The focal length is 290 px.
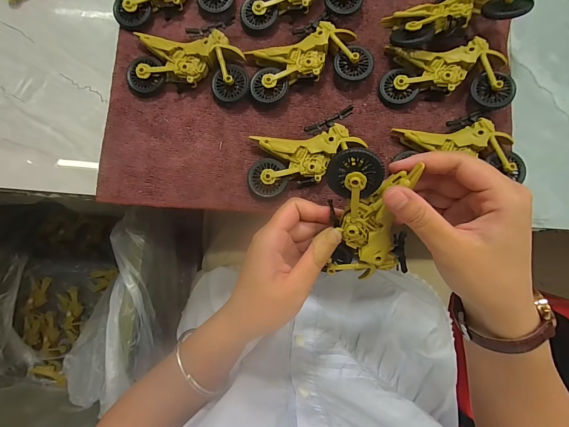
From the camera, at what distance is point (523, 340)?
184 mm

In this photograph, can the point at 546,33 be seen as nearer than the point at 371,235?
No

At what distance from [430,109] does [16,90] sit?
0.41 m

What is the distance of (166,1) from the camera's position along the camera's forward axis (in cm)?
28.2

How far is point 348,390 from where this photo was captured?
26.9 centimetres

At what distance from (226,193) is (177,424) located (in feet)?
0.63

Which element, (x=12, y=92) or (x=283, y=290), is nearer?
(x=283, y=290)

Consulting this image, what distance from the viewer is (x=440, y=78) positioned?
26.9cm

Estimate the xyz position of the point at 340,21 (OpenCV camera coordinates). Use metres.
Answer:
(0.056, -0.191, 0.290)

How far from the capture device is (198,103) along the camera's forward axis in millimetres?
287

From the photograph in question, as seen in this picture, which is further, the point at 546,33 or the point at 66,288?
the point at 66,288

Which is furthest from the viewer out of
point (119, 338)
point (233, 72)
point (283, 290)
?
point (119, 338)

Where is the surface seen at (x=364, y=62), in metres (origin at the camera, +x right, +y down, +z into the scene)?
(0.076, -0.144, 0.277)

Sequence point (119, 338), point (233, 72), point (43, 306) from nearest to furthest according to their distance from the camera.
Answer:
1. point (233, 72)
2. point (119, 338)
3. point (43, 306)

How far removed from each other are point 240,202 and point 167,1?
0.681 ft

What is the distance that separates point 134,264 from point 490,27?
479 millimetres

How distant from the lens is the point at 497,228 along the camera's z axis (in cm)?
17.3

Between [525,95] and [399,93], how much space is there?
0.433ft

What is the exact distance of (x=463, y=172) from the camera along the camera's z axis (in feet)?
0.60

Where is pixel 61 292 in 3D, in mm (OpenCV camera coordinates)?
(-523, 186, 684)

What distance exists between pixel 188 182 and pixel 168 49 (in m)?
0.12

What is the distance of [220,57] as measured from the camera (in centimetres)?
27.1

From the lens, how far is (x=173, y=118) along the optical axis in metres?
0.28
